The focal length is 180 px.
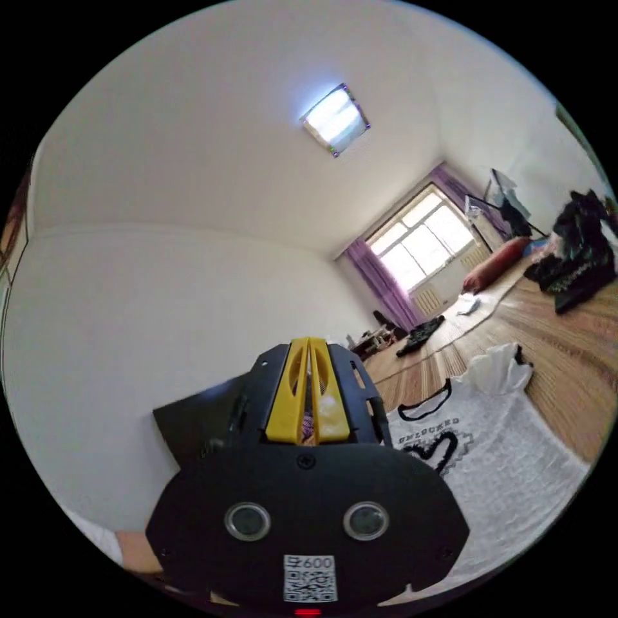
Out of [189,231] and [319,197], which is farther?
[319,197]

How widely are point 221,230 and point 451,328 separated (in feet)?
14.382

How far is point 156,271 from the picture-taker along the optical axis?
2.136 metres

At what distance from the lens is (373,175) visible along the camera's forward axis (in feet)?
13.296

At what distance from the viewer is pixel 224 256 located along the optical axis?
326.4 cm

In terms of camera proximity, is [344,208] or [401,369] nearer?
[401,369]

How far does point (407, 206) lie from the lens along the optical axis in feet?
18.571

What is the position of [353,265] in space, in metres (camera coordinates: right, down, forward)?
(1.787, -2.071, 7.060)

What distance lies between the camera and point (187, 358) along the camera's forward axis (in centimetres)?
193.2

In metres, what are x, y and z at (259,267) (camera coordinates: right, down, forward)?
(-1.084, -1.085, 3.832)

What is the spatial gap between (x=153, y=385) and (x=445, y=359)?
2778 millimetres

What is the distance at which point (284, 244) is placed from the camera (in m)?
5.112

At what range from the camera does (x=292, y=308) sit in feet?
12.483

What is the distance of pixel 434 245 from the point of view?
5.511m

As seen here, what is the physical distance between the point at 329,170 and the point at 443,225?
479.3 centimetres

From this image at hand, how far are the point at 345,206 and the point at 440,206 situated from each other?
3.899m

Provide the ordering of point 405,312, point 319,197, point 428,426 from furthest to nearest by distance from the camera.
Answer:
point 405,312
point 319,197
point 428,426

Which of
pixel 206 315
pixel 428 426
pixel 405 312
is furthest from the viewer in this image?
pixel 405 312

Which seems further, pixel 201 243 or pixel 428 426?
pixel 201 243

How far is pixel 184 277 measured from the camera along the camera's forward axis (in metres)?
2.443

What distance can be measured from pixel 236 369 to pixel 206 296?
1.234m

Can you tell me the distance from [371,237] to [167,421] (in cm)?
783.1

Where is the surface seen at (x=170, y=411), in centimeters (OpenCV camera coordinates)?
(-145.8, 98.1, 144.0)
